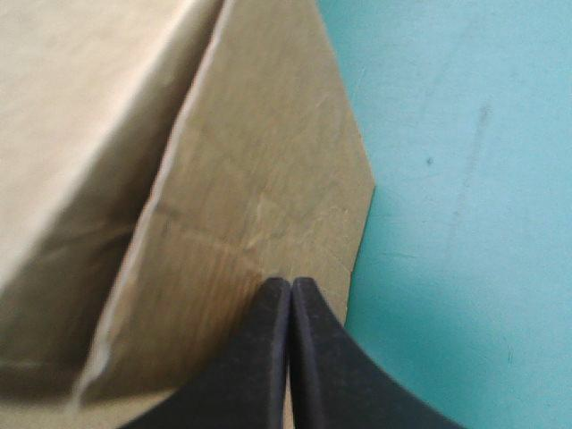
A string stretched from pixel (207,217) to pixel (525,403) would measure 19.8 cm.
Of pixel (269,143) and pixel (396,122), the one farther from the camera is pixel (396,122).
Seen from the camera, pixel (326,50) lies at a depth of 13.0 cm.
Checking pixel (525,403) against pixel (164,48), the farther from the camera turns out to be pixel (525,403).
